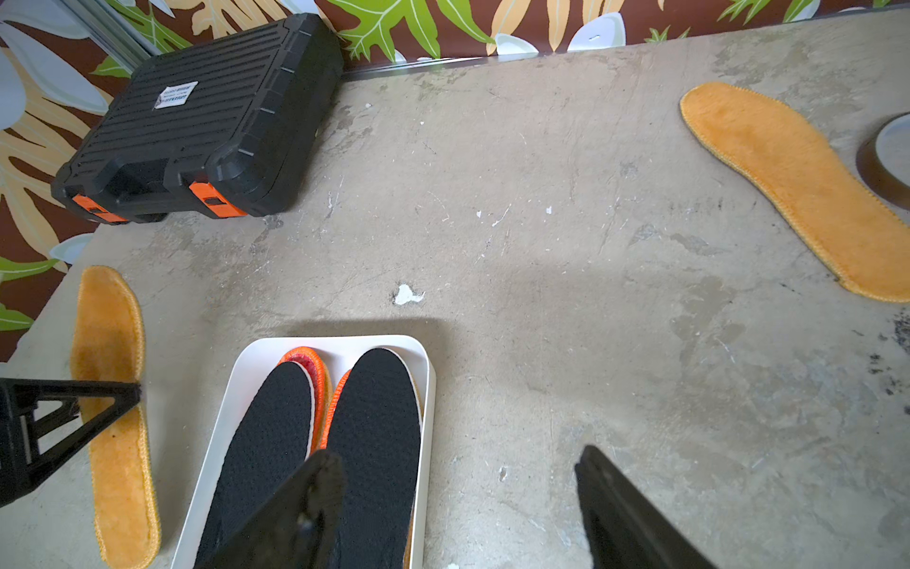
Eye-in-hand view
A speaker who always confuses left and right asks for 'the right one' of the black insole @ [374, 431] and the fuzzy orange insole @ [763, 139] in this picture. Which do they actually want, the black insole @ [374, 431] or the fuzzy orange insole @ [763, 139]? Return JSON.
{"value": "the black insole"}
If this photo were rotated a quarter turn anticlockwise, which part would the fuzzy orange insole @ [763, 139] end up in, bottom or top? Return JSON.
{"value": "top"}
